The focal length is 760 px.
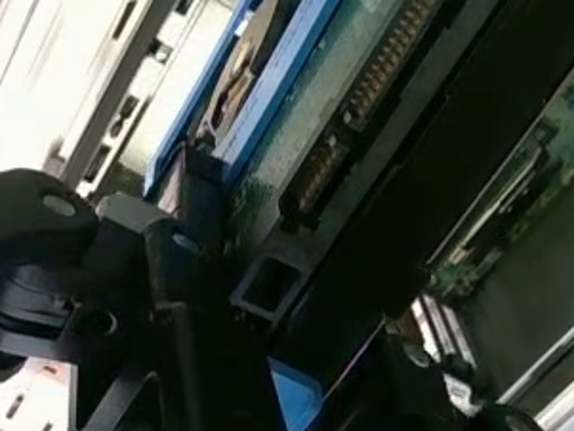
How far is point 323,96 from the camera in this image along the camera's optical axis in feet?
0.417

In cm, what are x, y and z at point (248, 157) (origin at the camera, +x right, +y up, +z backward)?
(-0.8, 1.2, -15.4)

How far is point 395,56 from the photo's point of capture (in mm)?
116

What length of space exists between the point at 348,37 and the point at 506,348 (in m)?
0.487

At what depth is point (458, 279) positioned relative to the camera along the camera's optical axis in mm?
664

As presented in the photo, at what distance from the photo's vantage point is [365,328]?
5.16 inches

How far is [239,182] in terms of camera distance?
0.152 metres

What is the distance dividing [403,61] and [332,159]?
1.8 centimetres

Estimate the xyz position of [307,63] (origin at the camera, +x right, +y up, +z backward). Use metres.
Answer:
(0.004, 0.028, -0.145)

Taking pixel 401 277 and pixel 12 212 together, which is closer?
pixel 12 212

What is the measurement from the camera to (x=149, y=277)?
0.385 feet

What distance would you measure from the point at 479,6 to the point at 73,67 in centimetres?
50.9

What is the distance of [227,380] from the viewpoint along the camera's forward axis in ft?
0.299

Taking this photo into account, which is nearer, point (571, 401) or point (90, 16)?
point (90, 16)

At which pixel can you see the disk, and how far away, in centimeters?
(370, 29), 12.1 centimeters

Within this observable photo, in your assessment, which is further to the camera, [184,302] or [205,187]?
[205,187]

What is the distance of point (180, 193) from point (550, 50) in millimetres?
72

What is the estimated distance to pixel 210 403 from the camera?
0.086 metres
